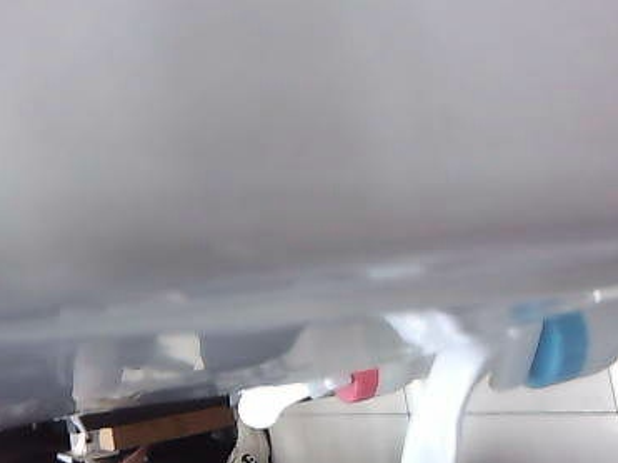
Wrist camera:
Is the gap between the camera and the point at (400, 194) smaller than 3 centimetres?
nope
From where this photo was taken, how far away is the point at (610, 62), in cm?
~7.7 centimetres
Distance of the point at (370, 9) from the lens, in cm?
~6.6 centimetres
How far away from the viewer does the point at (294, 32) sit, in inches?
~2.5 inches
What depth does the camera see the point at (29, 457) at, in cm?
~353.1 centimetres
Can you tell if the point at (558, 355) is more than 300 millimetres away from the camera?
nope
